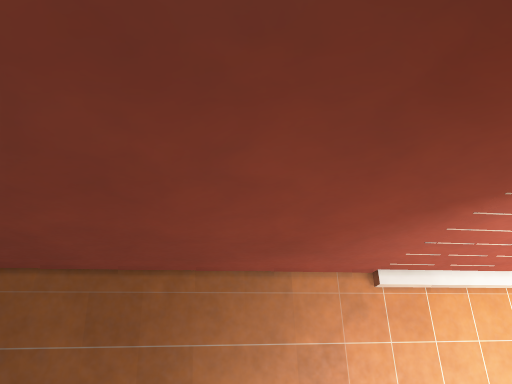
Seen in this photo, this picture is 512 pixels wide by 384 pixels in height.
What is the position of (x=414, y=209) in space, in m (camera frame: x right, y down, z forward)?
(0.722, 0.080, 1.976)

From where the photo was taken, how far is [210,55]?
1.039 m

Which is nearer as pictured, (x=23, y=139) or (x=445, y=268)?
(x=23, y=139)

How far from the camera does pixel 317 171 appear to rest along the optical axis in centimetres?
160.4

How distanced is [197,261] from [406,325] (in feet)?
4.813

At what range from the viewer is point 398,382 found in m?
2.735

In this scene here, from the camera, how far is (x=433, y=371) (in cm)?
280.3

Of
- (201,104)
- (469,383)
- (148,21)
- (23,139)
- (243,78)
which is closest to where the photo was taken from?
(148,21)

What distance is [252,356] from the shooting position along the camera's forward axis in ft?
8.692

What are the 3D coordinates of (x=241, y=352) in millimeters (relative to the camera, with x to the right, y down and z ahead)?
(-89, 980, 2648)

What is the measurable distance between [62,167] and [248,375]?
5.666ft

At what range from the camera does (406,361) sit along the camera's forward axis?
2800 mm

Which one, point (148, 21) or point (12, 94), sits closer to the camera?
point (148, 21)

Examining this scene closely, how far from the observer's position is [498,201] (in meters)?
1.922

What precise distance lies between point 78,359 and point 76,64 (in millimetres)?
1994

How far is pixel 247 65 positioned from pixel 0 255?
2.024m

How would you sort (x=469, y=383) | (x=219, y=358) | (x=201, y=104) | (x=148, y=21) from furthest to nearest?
(x=469, y=383) → (x=219, y=358) → (x=201, y=104) → (x=148, y=21)

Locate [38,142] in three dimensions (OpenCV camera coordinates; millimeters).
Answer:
(-683, -155, 1362)

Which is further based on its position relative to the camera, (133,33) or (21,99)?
(21,99)

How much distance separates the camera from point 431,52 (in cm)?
105.4

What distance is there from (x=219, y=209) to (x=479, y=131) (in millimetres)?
1050

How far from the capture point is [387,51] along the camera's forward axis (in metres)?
1.046

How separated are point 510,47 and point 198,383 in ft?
7.530
